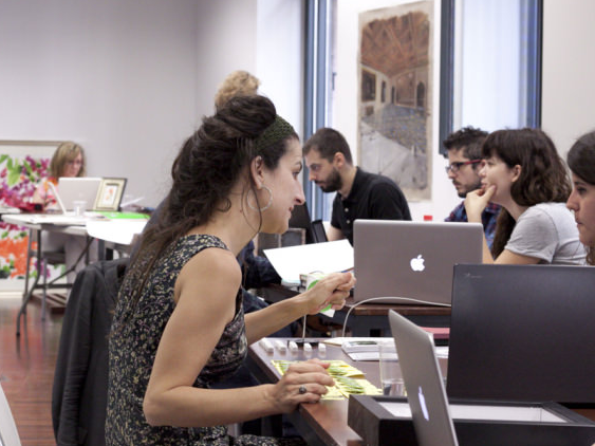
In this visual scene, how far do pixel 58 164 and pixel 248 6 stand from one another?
2282 millimetres

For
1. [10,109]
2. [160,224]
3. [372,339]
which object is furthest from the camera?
[10,109]

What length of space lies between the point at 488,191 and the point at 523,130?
295 millimetres

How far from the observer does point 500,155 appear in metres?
3.57

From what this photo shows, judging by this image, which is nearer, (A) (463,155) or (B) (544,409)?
(B) (544,409)

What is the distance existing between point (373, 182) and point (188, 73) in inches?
203

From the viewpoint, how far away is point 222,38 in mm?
8753

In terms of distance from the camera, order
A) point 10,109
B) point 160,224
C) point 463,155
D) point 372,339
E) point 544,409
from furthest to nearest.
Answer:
1. point 10,109
2. point 463,155
3. point 372,339
4. point 160,224
5. point 544,409

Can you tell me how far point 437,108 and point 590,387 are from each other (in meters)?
4.21

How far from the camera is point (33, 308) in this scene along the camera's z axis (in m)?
8.13

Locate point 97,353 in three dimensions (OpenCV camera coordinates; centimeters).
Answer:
(-51, 33, 224)

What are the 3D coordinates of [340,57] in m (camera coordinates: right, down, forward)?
(0.34, -1.28, 6.78)

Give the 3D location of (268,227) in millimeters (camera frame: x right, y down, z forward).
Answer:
(-61, 10, 1881)

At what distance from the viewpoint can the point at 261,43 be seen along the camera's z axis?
25.9ft

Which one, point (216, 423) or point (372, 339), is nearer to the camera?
point (216, 423)

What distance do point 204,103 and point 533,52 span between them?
5032mm

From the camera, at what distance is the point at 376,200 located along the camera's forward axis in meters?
4.93

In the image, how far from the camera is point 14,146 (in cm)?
900

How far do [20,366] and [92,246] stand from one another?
173 centimetres

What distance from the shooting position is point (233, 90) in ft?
14.1

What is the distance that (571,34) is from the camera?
13.8 feet

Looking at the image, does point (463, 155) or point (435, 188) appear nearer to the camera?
point (463, 155)

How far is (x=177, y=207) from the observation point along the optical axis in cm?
183
